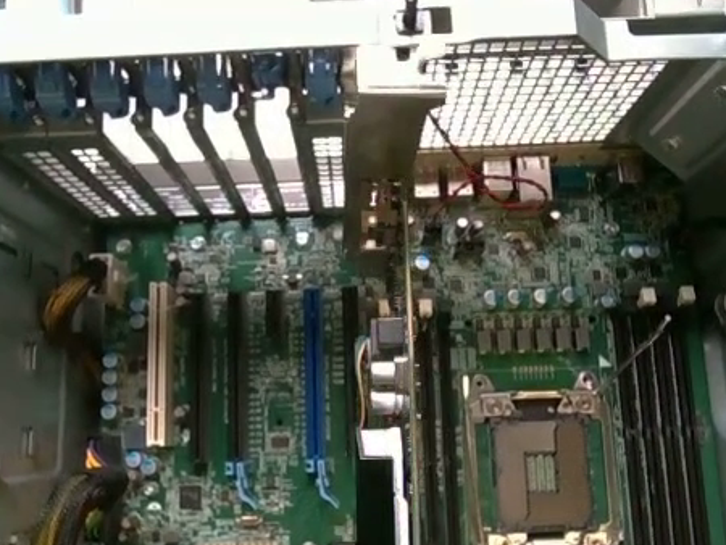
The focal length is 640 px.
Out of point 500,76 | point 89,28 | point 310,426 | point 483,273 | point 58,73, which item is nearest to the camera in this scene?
point 89,28

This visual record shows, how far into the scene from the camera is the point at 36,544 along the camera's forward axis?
0.238 meters

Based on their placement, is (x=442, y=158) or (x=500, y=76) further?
(x=442, y=158)

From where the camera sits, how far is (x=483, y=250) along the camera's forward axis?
35.2cm

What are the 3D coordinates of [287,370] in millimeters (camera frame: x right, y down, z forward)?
(-40, 53, 337)

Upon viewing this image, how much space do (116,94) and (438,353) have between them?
0.197m

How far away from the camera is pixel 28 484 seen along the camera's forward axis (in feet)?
0.882

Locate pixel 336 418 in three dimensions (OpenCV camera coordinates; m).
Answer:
(-0.014, 0.077, 0.329)

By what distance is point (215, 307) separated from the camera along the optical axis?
345 millimetres

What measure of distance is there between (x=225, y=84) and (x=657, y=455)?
0.900ft

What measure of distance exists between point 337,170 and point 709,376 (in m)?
0.223

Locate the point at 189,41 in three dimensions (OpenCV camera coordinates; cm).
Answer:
(-5.8, -7.7, 21.5)

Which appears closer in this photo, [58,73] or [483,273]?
[58,73]

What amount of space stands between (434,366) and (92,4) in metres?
0.317

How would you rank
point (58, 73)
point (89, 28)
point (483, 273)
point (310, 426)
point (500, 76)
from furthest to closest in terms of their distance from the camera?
1. point (483, 273)
2. point (310, 426)
3. point (500, 76)
4. point (58, 73)
5. point (89, 28)

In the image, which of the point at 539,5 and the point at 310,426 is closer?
the point at 539,5

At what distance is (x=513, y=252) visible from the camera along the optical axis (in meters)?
0.353

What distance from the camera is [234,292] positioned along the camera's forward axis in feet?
1.122

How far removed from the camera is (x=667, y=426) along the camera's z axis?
1.064 ft

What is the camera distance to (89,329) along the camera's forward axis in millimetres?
335

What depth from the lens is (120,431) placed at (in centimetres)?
32.7

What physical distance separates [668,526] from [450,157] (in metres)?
0.219
